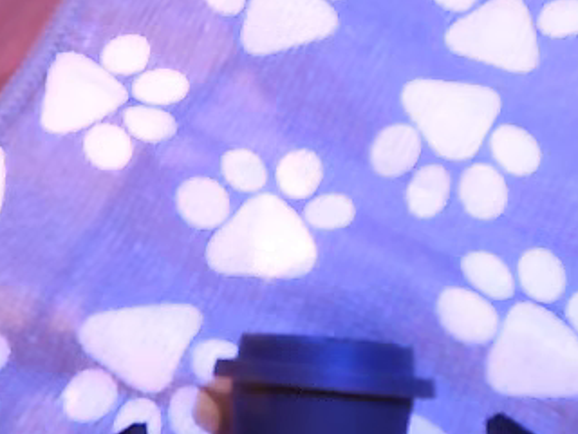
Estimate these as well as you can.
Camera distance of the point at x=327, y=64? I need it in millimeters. 175 millimeters
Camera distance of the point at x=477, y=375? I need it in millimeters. 149 millimeters
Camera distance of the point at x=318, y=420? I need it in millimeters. 119 millimeters
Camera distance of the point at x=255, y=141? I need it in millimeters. 169 millimeters
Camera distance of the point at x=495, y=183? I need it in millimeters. 163 millimeters
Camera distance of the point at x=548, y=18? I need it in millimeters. 178 millimeters
